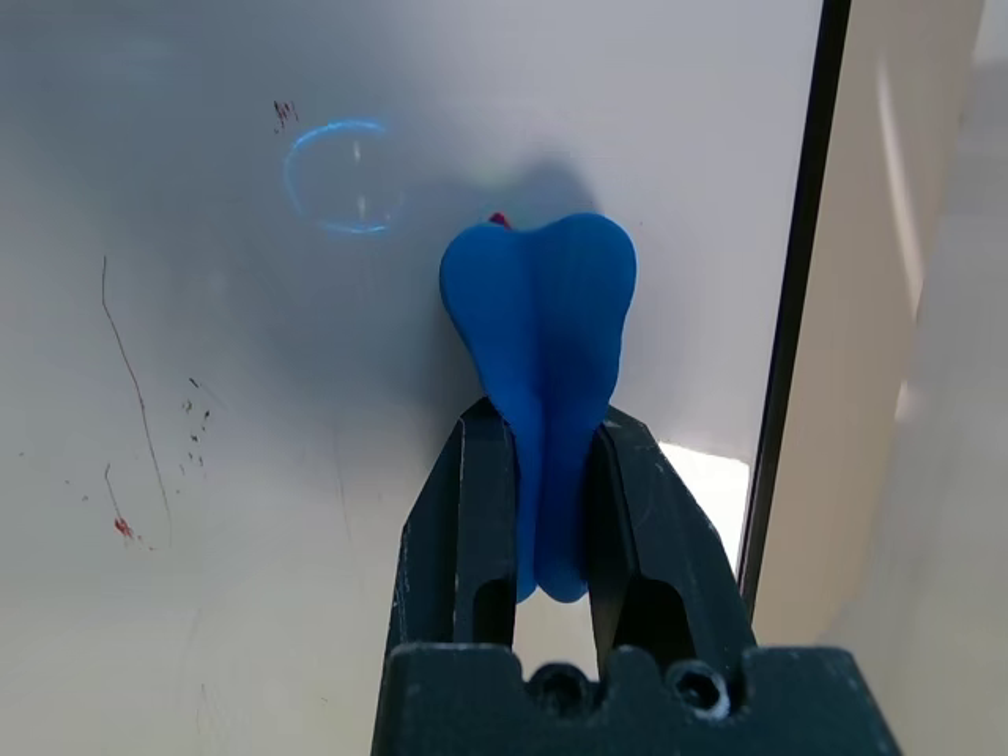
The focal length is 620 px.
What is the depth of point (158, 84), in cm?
10.9
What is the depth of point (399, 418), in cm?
14.7
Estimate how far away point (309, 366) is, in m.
0.136
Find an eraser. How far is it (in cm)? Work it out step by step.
Pixel: (541, 314)
Edges: (533, 229), (574, 600)
Apparent span = √((574 − 533)² + (600 − 229)²) = 373 px
Actual span ≈ 6.8 cm
Distance = focal length × actual span ÷ apparent span = 620 × 6.8 ÷ 373 = 11.3 cm
